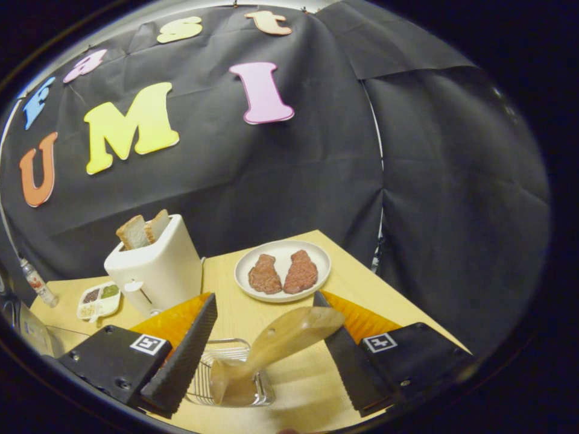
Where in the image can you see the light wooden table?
(415, 319)

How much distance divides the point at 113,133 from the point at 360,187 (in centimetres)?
93.4

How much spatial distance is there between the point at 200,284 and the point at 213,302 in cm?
28.5

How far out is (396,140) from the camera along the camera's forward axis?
62.1 cm

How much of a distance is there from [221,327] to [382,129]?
2.890 ft

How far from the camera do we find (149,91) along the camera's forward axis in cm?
39.5

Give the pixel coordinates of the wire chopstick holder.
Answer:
[263,395]

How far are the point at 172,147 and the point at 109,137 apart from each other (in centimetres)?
26.3

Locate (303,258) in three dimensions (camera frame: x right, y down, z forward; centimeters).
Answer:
(3.2, 9.9, 40.4)

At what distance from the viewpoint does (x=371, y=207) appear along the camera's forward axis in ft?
2.536

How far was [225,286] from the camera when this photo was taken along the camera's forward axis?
0.370 meters

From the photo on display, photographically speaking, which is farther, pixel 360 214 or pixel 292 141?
pixel 360 214

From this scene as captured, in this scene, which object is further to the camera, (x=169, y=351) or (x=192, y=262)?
(x=192, y=262)

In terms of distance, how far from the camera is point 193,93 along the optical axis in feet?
1.501

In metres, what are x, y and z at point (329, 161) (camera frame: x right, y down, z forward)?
(0.144, -0.222, 0.657)

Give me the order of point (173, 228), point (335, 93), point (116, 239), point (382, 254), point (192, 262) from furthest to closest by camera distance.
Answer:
point (382, 254) → point (335, 93) → point (116, 239) → point (192, 262) → point (173, 228)

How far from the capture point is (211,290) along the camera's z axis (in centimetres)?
35.6

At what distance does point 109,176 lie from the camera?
0.412 meters

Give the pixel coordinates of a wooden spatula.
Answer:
[277,340]

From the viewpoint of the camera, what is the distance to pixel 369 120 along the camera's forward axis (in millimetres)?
664
